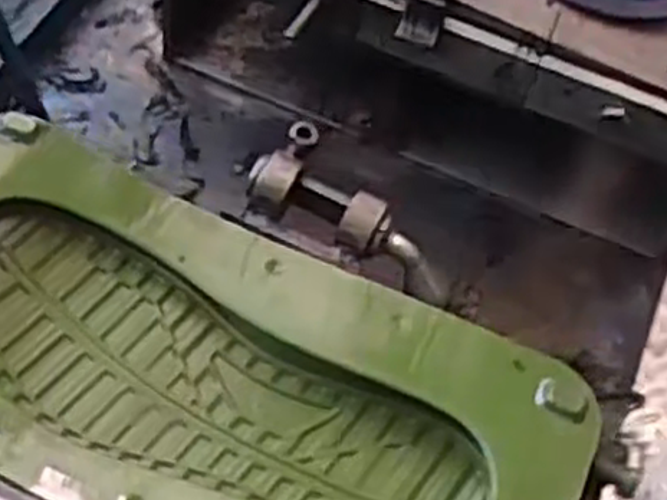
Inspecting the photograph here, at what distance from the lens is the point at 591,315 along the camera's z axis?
0.74 m

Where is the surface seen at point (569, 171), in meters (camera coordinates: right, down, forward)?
(0.170, -0.057, 0.773)

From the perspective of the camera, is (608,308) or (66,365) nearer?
(66,365)

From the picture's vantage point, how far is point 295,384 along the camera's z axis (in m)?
0.53

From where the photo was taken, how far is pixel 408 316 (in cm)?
52.0

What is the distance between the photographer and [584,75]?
2.079 feet

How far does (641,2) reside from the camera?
64.8cm

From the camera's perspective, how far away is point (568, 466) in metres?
0.49

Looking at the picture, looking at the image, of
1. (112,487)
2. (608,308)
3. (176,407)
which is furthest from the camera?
(608,308)

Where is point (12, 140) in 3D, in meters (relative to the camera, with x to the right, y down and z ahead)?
(-0.165, -0.056, 0.527)

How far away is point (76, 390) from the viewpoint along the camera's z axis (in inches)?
19.96

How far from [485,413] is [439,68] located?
0.827 feet

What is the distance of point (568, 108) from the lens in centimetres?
65.0

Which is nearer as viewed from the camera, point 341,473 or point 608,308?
point 341,473

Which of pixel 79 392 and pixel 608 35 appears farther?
pixel 608 35

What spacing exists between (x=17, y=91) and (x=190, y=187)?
159mm

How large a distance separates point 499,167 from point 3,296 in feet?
1.31

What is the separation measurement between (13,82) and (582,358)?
0.41 meters

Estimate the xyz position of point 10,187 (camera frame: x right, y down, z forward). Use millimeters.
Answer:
(-159, -31, 506)

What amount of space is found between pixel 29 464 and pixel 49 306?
0.09 m

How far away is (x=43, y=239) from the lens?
0.53m

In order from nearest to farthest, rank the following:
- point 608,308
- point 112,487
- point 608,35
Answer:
point 112,487
point 608,35
point 608,308

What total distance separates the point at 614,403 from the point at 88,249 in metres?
0.36
